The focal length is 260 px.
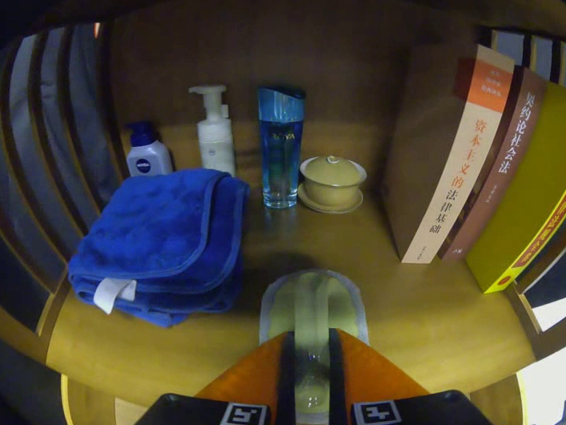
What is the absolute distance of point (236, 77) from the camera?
292mm

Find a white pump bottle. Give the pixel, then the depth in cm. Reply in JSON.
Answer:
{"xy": [216, 133], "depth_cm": 30.7}

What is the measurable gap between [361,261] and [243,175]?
8.73 inches

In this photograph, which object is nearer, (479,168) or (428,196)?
(479,168)

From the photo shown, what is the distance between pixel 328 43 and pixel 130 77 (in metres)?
0.271

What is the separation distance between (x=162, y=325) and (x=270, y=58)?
358mm

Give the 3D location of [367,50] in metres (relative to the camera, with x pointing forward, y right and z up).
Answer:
(0.261, 0.099, 0.243)

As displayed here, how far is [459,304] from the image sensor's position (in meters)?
0.220

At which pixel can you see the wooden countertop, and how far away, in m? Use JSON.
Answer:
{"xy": [430, 318], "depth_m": 0.210}

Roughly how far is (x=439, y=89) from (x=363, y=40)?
0.138 meters

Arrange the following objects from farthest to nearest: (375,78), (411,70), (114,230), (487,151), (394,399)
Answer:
(375,78), (411,70), (114,230), (487,151), (394,399)

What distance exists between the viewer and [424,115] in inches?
9.09

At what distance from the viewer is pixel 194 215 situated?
0.727ft

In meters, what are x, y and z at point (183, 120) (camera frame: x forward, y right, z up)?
(0.331, -0.142, 0.149)

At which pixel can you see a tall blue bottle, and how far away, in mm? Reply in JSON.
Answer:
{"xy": [280, 147], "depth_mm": 299}

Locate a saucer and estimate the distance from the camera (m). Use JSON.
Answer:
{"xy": [335, 209], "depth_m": 0.338}

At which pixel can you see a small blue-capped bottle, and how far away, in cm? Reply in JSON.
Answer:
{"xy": [148, 151], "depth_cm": 31.6}

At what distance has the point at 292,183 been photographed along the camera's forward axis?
13.59 inches

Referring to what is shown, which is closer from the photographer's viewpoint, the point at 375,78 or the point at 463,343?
the point at 463,343

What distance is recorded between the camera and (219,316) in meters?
0.221

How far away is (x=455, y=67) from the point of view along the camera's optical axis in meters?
0.156

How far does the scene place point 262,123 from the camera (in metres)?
0.282

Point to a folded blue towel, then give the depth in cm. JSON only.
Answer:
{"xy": [162, 242], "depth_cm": 21.1}
